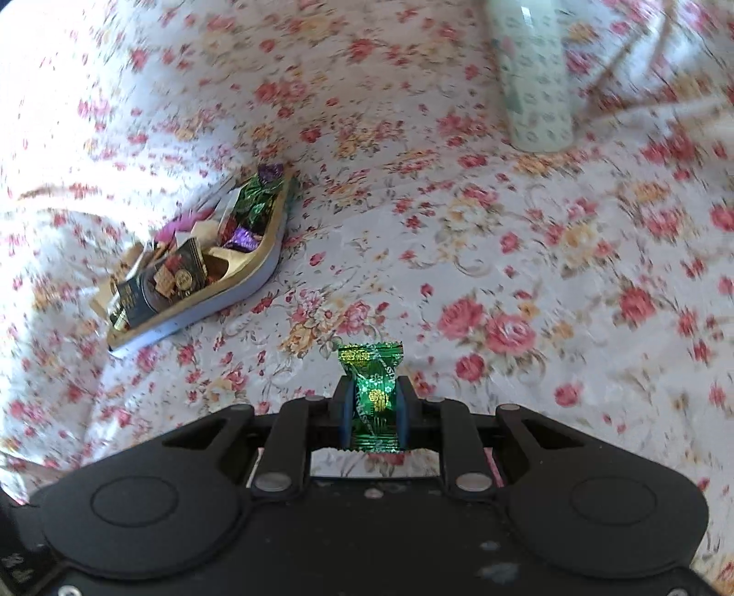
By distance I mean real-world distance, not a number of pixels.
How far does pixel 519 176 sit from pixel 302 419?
0.801 ft

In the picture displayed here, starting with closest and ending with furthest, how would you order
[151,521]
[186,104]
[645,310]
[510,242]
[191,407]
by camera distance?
1. [151,521]
2. [645,310]
3. [510,242]
4. [191,407]
5. [186,104]

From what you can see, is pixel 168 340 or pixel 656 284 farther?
pixel 168 340

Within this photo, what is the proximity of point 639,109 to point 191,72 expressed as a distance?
0.413 metres

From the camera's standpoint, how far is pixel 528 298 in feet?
0.602

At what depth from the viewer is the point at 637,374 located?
0.427 feet

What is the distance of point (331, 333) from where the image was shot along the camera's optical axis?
23.1 centimetres

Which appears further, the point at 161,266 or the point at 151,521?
the point at 161,266

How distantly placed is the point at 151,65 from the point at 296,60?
0.489ft

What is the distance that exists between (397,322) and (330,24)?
272 mm

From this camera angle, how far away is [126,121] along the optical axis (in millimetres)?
270

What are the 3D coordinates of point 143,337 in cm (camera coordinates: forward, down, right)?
(31.1, 4.0, -25.3)

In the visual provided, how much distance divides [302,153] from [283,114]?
6.4 centimetres

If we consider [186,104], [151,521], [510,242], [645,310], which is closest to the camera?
[151,521]

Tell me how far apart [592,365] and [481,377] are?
0.059 m

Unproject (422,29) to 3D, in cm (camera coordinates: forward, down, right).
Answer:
(25.4, -26.3, 4.5)

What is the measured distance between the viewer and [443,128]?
1.116ft

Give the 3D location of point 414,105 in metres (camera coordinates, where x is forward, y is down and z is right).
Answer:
(0.333, -0.215, 0.044)

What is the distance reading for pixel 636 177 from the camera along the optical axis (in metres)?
0.192

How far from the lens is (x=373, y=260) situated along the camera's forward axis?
0.255 m

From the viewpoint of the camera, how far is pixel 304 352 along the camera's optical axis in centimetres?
23.1

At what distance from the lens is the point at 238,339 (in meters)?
0.268

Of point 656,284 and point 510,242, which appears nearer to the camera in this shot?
point 656,284
